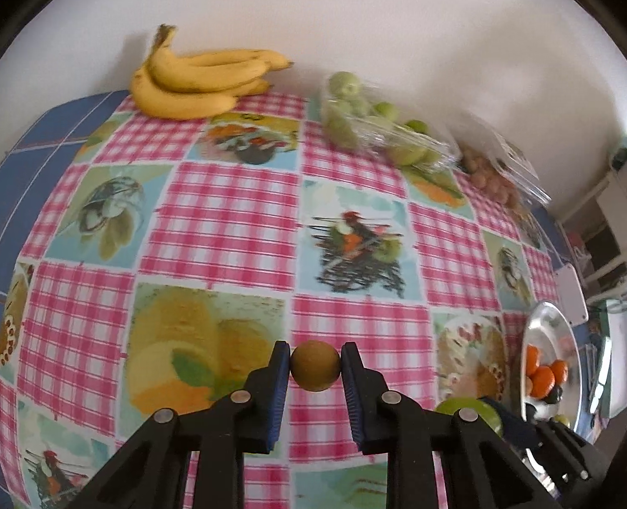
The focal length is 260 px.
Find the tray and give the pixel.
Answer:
[550, 321]

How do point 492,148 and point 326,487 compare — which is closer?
point 326,487

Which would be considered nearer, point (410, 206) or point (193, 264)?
point (193, 264)

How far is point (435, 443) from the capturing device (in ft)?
0.192

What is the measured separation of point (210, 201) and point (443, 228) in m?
0.250

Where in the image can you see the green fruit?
(489, 415)

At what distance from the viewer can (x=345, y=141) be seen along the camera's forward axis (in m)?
0.276

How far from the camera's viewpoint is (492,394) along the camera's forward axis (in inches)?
7.28

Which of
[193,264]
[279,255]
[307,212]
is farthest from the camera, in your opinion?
[307,212]

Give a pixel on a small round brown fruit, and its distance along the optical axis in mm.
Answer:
(315, 366), 112 mm

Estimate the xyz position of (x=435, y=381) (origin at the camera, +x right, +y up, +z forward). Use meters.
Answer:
(0.104, -0.105, 0.179)

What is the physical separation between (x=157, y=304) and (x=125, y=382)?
6.2 cm

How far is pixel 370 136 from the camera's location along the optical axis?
0.851ft

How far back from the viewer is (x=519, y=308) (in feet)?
0.834

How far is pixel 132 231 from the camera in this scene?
0.579ft

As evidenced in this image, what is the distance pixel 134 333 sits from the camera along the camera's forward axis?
0.462 feet

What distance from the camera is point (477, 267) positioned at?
0.261 metres

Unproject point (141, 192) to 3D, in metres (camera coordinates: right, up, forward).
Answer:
(-0.160, 0.063, 0.196)

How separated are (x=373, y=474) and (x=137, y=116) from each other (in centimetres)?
47.1

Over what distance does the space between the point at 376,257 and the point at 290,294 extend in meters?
0.087
